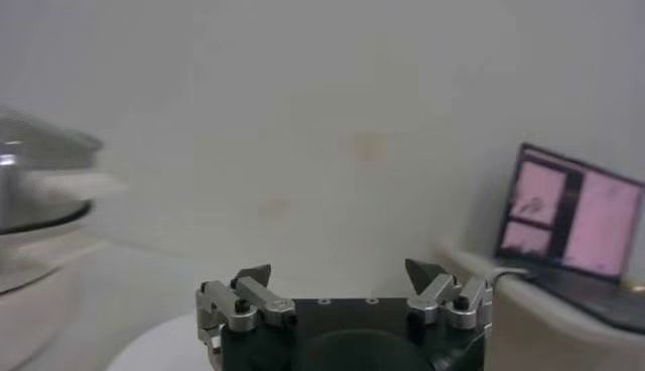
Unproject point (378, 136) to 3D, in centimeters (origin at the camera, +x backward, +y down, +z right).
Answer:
(-71.8, -11.3, 11.2)

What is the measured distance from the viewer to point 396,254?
757 millimetres

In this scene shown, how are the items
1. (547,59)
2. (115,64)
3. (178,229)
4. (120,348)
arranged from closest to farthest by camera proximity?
(120,348) → (115,64) → (178,229) → (547,59)

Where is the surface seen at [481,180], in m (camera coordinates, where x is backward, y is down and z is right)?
(-0.769, -0.020, 0.358)

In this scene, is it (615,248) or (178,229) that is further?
(615,248)

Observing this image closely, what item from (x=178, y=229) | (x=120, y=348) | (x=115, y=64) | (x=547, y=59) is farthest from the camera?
(x=547, y=59)

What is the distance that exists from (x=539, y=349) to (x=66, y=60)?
939 mm

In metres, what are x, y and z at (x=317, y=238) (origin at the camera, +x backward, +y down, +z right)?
(-0.721, 0.105, -0.018)

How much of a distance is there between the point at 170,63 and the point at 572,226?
0.897 meters

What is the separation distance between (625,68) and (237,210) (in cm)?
96.3

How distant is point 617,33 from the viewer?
30.78 inches

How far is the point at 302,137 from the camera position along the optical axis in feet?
2.261

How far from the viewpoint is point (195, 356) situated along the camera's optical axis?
0.391 m

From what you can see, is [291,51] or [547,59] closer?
[291,51]

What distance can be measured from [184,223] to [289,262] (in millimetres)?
228

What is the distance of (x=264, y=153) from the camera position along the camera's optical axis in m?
0.678

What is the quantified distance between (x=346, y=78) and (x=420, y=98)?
0.170 m

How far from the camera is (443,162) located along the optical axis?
750mm

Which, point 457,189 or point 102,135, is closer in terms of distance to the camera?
point 102,135

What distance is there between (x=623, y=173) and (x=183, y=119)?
1.031 meters

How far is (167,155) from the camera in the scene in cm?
63.8

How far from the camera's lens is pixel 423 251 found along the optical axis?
0.767 metres

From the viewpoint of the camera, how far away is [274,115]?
67.1cm
